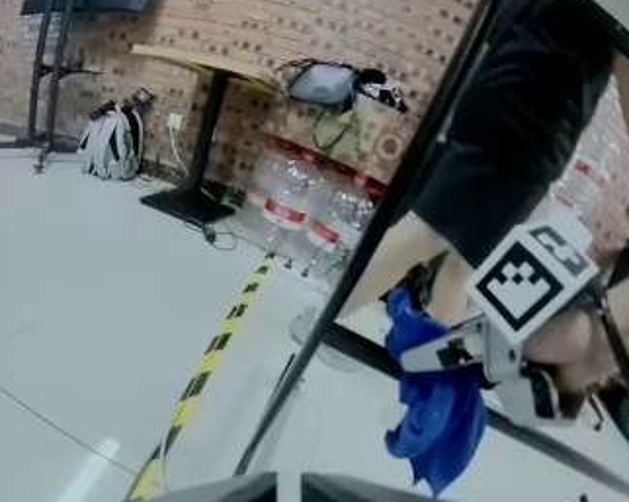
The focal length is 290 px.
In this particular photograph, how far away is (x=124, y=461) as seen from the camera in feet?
1.22

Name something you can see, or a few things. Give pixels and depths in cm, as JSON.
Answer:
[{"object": "cloth", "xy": [438, 409], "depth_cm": 27.0}]

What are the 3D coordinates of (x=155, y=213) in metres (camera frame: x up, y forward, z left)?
(0.211, 1.344, 0.758)

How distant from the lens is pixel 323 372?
32.32 inches

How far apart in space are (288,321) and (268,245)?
1.793 ft

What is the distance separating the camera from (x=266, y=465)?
487 millimetres

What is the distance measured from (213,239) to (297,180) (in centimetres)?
45.4

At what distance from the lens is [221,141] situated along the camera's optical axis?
173.2 cm

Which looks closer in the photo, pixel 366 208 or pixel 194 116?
pixel 366 208

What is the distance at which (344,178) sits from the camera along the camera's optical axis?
1.35m

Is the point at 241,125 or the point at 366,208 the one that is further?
the point at 241,125

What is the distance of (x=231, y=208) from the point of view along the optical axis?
5.707 feet

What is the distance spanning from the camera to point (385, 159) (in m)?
1.28

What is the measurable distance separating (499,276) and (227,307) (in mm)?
829

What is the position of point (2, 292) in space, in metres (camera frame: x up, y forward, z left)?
(-0.051, 0.571, 0.866)

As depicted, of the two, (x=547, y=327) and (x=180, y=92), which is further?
(x=180, y=92)

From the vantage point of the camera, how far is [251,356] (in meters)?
0.76

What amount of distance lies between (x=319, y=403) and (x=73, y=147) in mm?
2171
